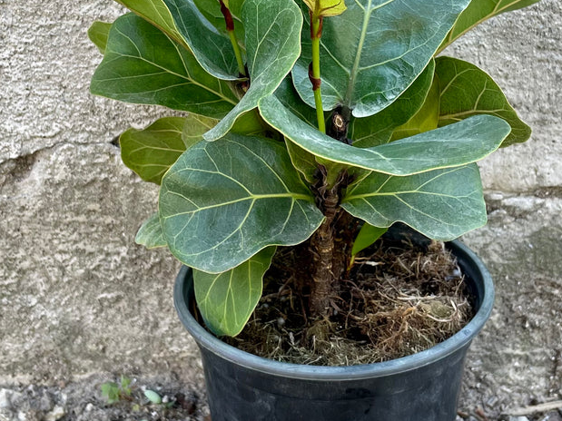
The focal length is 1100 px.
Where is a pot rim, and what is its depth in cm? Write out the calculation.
Position in the image: (350, 368)
Edges: (199, 345), (482, 325)
Apparent size = √((482 − 199)² + (345 − 325)²) = 284 px
Real size ≈ 22.2 cm
Depth = focal length × real size / apparent size = 1100 × 22.2 / 284 = 86.0 cm
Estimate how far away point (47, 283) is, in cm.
111.2
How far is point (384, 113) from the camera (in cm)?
84.7
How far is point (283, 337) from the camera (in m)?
0.91
